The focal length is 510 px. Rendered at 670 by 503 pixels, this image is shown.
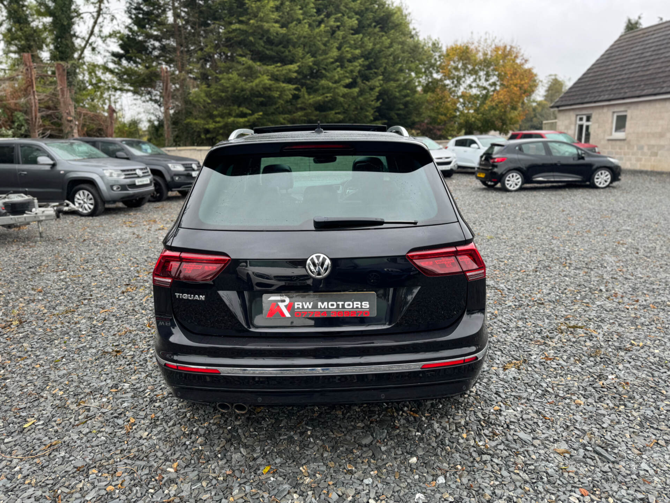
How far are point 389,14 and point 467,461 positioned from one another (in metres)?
39.6

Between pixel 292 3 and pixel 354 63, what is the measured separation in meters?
4.93

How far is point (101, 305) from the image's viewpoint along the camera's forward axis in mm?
5547

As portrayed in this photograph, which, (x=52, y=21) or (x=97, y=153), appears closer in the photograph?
(x=97, y=153)

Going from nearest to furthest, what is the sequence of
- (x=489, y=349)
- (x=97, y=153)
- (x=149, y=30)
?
(x=489, y=349)
(x=97, y=153)
(x=149, y=30)

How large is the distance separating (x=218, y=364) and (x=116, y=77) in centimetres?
2868

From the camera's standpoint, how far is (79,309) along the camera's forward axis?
541cm

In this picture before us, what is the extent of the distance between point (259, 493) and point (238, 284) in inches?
41.3

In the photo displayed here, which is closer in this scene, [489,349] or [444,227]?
[444,227]

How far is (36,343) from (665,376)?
16.7 ft

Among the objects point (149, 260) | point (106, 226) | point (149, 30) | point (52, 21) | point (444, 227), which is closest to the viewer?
point (444, 227)

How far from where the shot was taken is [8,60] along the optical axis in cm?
2756

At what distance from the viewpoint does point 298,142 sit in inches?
110

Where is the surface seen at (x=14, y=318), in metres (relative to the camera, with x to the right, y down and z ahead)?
(-3.22, 0.67, 5.17)

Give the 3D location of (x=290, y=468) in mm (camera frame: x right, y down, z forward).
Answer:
(-239, 1163, 2758)

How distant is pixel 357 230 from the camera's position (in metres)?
2.54

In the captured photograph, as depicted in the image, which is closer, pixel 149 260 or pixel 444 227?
pixel 444 227

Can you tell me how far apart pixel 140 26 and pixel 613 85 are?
25.1 m

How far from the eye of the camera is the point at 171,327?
2631mm

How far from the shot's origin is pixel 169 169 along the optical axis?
14750 mm

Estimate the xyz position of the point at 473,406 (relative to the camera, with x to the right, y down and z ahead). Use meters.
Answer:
(0.90, 1.01, 3.36)

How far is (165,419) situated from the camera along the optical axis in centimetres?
325

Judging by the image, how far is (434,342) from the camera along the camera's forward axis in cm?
254
